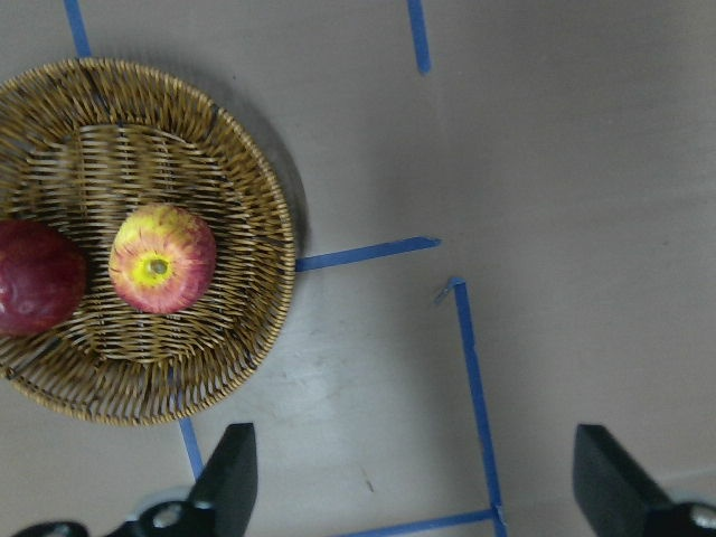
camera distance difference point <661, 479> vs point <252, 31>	76 mm
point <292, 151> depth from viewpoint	386 mm
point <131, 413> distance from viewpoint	386 mm
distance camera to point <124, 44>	368 mm
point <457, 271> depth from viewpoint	406 mm
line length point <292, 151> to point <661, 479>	411 mm
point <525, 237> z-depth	401 mm
